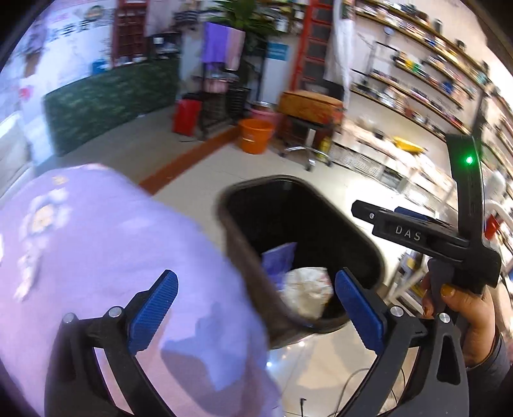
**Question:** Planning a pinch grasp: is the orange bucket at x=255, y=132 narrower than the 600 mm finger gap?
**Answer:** Yes.

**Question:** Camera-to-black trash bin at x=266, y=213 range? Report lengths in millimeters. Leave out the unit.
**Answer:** 433

